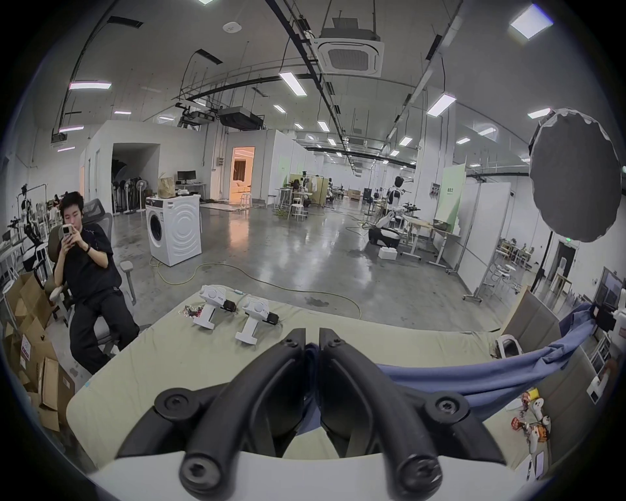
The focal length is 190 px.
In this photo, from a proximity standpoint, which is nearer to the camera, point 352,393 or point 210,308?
point 352,393

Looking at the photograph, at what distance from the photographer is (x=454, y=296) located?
2183 mm

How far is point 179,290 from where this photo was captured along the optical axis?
154.7 centimetres

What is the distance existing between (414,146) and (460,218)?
4251mm

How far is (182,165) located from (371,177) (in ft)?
23.19

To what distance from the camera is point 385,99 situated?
4628 millimetres

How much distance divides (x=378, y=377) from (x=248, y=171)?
302.89 inches

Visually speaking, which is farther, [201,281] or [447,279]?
[447,279]

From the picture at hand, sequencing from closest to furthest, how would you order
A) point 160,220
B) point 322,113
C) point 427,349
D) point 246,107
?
point 427,349, point 160,220, point 246,107, point 322,113

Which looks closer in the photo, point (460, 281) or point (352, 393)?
point (352, 393)

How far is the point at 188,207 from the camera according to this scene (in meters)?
1.94

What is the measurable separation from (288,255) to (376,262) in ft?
4.96

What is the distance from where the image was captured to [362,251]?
3.54m

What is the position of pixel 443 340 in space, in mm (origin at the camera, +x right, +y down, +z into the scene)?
(708, 483, 763)

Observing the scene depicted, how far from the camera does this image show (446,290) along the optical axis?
7.714 feet

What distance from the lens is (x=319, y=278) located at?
2.30 meters

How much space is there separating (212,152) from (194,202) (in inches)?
215.55

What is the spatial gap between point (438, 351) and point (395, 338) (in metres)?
0.25

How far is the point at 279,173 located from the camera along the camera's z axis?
6682 mm

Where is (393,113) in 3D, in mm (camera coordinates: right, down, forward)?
(2962, -5075, 5171)

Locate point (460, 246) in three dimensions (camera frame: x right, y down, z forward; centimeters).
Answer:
(290.4, -10.5, 290.8)

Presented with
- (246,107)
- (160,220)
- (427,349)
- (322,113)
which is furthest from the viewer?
(322,113)

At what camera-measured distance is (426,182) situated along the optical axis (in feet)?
15.75
